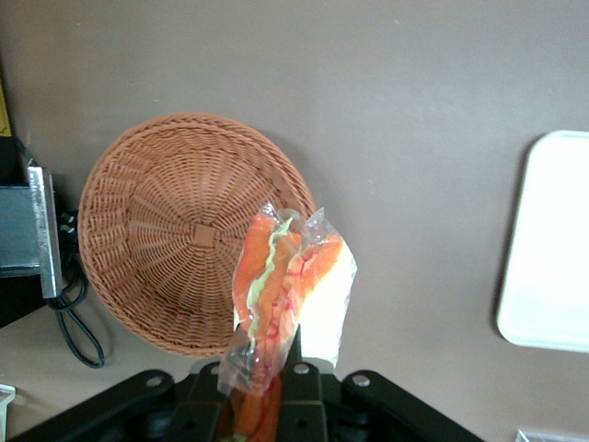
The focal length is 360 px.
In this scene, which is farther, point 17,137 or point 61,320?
point 61,320

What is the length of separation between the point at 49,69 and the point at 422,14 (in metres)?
0.46

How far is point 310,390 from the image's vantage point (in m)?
0.10

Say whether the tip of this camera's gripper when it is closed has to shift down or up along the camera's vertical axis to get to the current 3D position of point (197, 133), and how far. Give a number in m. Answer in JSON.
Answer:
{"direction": "up", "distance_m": 0.157}

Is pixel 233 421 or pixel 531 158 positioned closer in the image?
pixel 233 421

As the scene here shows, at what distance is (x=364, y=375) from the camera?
0.358 ft

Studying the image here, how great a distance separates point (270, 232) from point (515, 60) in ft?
1.27

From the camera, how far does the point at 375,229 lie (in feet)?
1.48

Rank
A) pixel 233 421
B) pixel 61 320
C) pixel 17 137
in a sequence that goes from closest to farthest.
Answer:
pixel 233 421 → pixel 17 137 → pixel 61 320

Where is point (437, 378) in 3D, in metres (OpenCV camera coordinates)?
(0.191, 0.207, 0.483)

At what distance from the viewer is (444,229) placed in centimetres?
44.4

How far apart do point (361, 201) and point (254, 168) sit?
0.451 feet

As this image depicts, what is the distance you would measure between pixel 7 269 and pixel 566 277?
0.69 m

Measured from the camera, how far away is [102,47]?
434mm

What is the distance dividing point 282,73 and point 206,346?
347 mm

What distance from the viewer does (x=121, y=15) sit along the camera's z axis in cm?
42.5

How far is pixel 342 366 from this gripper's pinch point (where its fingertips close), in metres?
0.36

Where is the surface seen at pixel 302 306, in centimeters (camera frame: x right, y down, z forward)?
(0.2, 3.4, 15.2)

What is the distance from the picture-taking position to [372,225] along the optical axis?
1.478 feet

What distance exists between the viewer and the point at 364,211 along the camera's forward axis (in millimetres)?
448

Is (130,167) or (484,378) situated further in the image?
(484,378)

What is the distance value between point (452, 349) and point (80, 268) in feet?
1.69

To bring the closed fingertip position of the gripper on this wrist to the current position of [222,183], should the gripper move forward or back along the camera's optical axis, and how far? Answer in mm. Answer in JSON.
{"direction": "forward", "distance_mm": 270}

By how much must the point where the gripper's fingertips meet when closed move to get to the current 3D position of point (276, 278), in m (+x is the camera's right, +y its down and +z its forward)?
(0.003, -0.029, -0.002)

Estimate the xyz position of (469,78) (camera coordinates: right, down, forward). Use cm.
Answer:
(19.9, -17.0, 40.9)

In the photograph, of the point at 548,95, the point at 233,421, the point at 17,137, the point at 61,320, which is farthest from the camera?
the point at 61,320

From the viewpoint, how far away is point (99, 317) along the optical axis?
0.51 metres
